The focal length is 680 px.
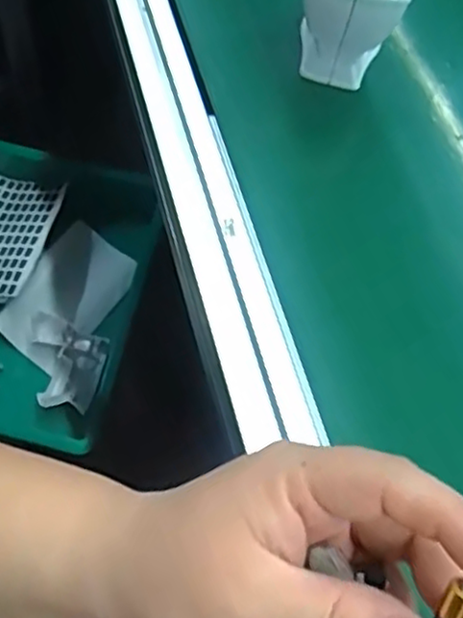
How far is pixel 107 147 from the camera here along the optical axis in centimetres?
144.8

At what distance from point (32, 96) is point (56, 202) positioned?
0.55 meters

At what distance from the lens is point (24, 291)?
2.622 ft

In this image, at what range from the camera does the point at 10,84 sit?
123.6 centimetres

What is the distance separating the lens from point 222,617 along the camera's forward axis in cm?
22.2

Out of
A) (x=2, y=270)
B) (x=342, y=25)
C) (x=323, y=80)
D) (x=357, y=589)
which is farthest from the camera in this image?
(x=2, y=270)

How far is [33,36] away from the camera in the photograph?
3.734ft

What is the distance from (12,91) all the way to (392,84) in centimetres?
97.4

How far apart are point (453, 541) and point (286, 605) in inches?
2.15

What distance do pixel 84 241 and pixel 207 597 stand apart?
69.6 centimetres

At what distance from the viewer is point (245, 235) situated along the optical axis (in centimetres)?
42.5

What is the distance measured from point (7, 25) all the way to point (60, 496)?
41.14 inches

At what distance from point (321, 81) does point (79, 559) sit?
1.196 ft

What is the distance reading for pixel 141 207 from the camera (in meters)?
0.87

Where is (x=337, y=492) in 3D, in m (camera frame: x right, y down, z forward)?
(0.034, 0.058, 0.225)

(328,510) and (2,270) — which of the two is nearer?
(328,510)

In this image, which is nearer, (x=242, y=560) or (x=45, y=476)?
(x=242, y=560)

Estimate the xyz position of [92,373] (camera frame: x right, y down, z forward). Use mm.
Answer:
(-163, 74, 806)

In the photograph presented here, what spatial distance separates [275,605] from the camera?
0.22 m

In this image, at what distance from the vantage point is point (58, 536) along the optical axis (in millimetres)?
255

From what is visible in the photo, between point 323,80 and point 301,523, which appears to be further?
point 323,80

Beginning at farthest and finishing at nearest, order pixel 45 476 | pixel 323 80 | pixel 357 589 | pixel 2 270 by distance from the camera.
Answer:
pixel 2 270 → pixel 323 80 → pixel 45 476 → pixel 357 589

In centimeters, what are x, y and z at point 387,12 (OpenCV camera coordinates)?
(9.8, -18.5, 40.5)
